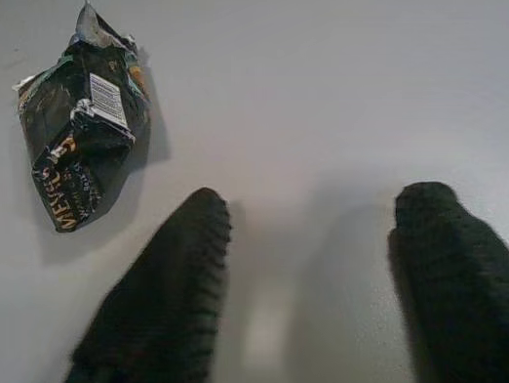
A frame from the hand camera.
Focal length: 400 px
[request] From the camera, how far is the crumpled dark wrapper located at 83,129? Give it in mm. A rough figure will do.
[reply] About 120 millimetres.
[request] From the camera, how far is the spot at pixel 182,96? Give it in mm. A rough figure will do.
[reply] About 159 millimetres.
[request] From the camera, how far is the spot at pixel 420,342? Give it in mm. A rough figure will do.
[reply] About 88 millimetres.
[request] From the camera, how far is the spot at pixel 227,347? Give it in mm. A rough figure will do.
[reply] About 98 millimetres.
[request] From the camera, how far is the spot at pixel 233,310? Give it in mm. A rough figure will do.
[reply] About 104 millimetres.
